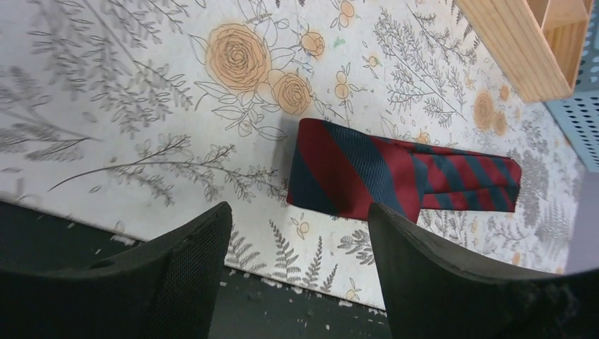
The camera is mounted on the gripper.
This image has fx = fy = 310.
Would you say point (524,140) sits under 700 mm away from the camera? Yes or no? yes
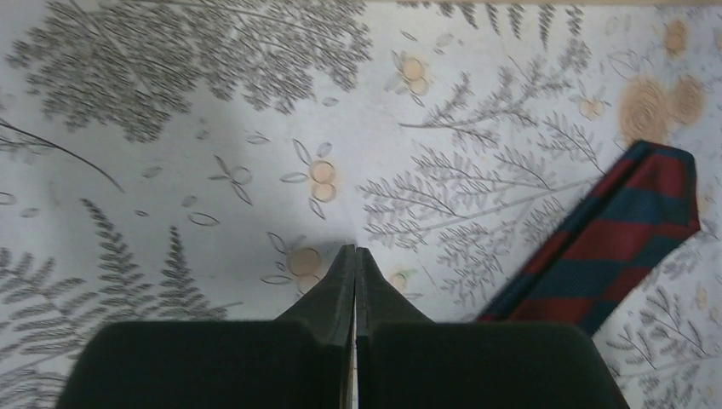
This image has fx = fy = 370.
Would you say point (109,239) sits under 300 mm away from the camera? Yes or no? yes
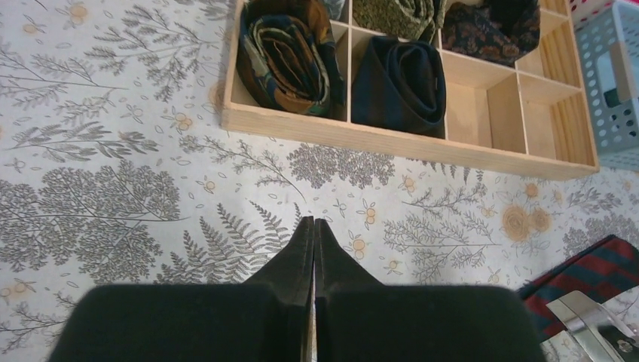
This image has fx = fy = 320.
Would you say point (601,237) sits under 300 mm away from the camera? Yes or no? no
